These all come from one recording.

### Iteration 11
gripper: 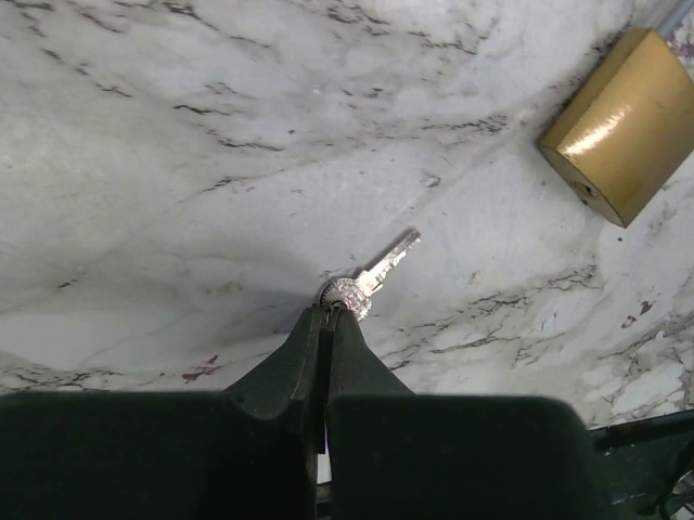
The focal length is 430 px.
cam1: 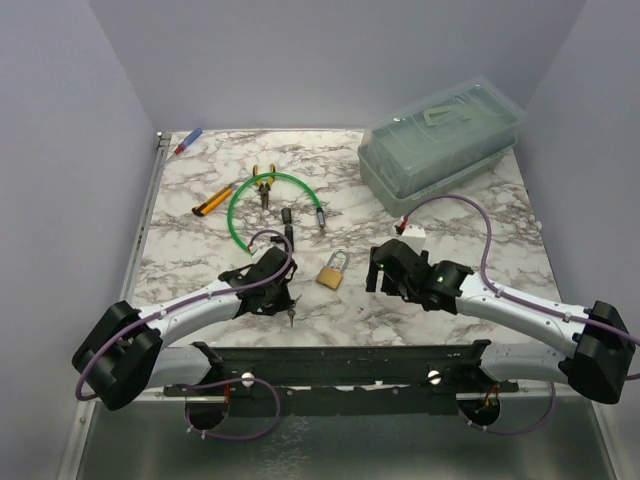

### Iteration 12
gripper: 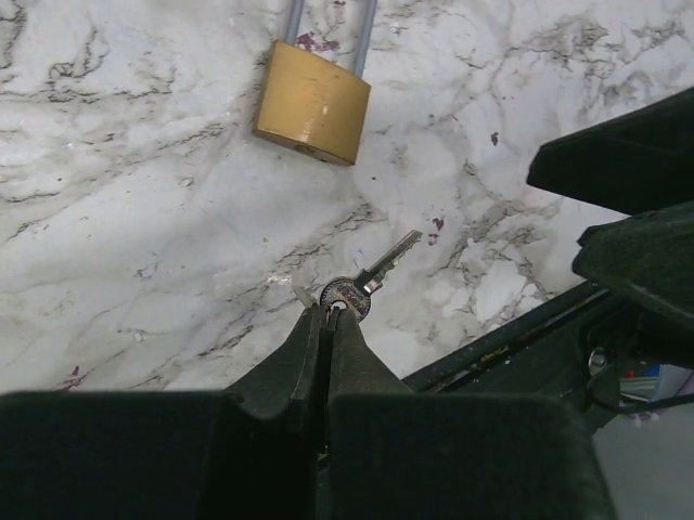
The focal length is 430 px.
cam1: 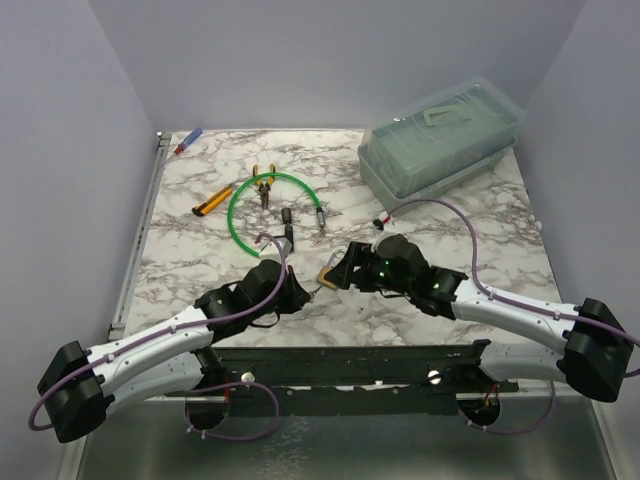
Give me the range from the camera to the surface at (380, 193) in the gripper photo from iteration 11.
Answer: 5.5 inches
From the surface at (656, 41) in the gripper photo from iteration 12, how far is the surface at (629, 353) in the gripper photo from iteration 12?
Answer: 12.0 inches
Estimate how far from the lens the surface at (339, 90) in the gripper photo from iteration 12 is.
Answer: 8.5 inches
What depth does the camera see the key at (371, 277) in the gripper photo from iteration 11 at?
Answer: 6.0 inches
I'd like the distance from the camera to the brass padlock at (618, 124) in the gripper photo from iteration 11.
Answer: 5.4 inches
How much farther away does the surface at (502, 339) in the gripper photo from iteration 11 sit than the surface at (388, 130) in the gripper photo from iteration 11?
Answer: 2.6 inches
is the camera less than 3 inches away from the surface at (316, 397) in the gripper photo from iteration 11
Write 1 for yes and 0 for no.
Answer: 0
